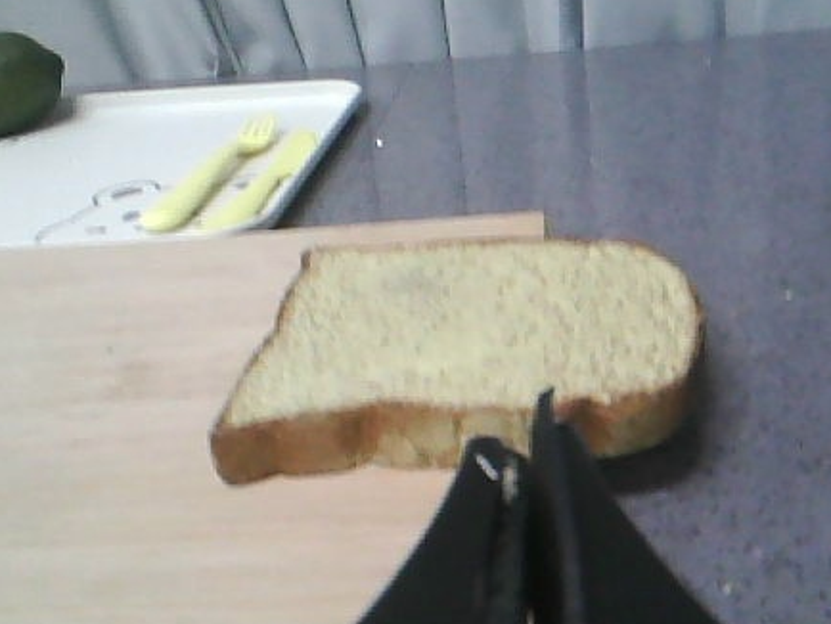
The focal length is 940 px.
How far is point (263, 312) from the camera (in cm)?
36.2
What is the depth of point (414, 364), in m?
0.28
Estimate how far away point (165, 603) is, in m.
0.23
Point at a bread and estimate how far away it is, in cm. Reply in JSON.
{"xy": [408, 351], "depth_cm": 29.1}
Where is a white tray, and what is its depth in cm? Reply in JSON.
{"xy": [73, 182], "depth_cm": 56.0}
